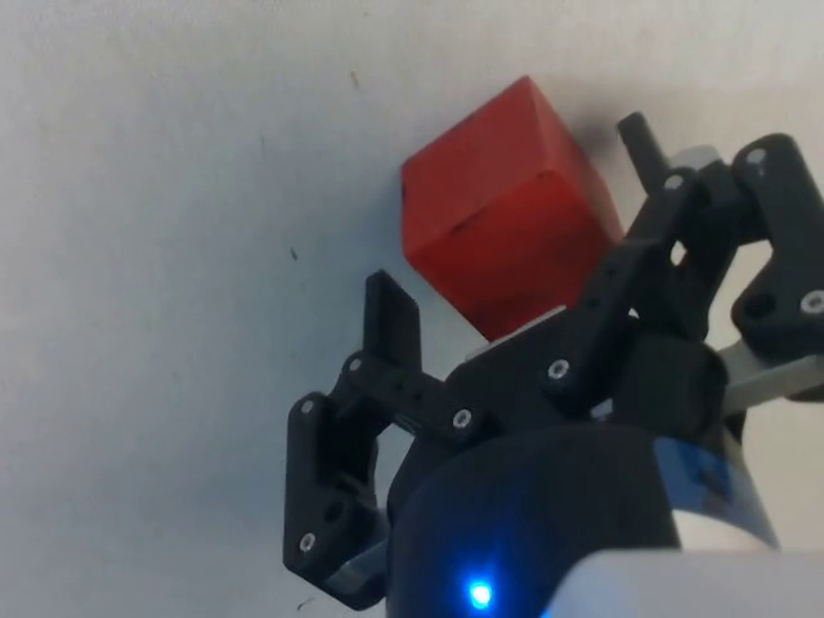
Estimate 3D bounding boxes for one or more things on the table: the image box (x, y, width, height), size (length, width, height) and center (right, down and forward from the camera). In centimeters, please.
red cube: [402, 77, 221, 263], [4.9, 4.4, 5.2], [2.9, -3.2, 23.6] cm

